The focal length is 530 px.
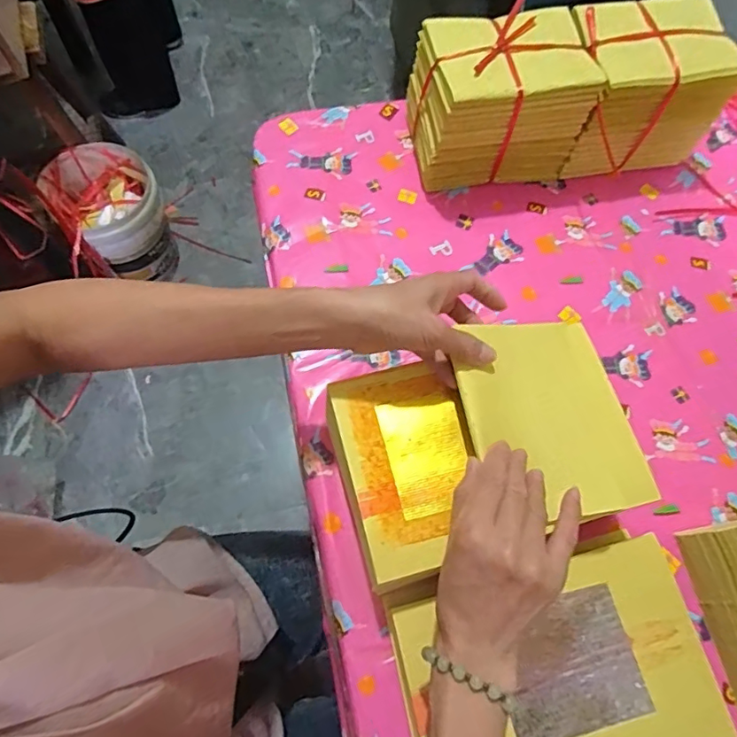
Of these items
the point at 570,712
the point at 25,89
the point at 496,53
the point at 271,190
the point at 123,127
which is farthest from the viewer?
the point at 123,127

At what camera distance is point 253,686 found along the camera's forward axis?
1.548 feet

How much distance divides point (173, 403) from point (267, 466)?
276 millimetres

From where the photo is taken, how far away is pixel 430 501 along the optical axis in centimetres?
39.5

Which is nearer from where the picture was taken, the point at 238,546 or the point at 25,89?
the point at 238,546

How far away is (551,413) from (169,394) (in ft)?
3.471

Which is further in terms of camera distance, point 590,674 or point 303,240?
point 303,240

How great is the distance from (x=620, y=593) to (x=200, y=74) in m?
1.793

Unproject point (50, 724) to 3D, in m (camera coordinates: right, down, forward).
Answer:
(-0.129, 0.144, 0.217)

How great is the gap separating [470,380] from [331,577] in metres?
0.210

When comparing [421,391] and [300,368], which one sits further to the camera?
[300,368]

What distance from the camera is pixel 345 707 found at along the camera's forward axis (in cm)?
44.1

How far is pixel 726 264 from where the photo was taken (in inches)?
23.65

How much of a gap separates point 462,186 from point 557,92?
139 millimetres

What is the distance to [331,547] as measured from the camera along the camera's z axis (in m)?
0.467

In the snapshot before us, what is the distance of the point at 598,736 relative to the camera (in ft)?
1.288

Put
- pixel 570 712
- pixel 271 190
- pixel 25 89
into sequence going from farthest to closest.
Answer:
pixel 25 89, pixel 271 190, pixel 570 712

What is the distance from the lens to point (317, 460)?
49.1cm

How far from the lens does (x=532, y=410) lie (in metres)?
0.414

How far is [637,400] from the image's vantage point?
21.08 inches

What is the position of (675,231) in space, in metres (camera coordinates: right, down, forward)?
(0.360, -0.161, 0.615)

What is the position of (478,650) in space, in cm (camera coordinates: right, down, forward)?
(6.8, 17.3, 32.9)

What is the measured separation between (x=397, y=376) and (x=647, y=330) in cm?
30.9
